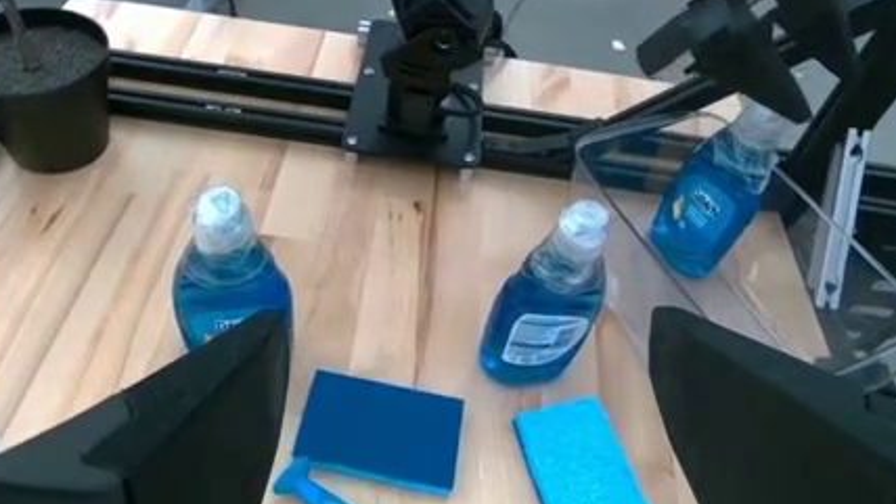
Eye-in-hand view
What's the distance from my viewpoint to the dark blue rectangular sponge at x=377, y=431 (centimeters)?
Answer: The dark blue rectangular sponge at x=377, y=431 has a depth from the camera of 44.3 cm.
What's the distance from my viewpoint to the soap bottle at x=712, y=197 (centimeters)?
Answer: The soap bottle at x=712, y=197 has a depth from the camera of 52.1 cm.
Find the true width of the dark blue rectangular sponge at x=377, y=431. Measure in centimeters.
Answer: The real width of the dark blue rectangular sponge at x=377, y=431 is roughly 6.2 cm.
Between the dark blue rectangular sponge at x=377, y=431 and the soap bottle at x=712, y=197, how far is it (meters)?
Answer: A string stretched from the soap bottle at x=712, y=197 to the dark blue rectangular sponge at x=377, y=431 would measure 0.308 m.
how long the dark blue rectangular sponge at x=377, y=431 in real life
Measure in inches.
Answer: The length of the dark blue rectangular sponge at x=377, y=431 is about 4.0 in.
